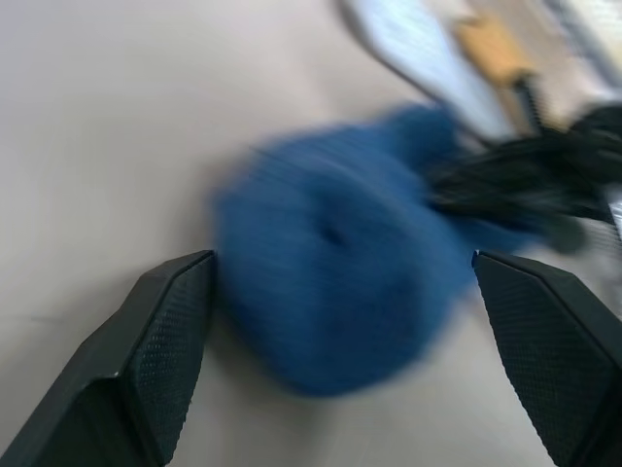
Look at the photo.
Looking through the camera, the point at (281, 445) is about 9cm away.
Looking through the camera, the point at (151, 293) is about 7cm away.
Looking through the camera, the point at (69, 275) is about 8cm away.
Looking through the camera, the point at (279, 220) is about 9cm away.
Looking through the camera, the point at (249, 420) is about 9cm away.
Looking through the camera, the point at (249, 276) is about 9cm away.
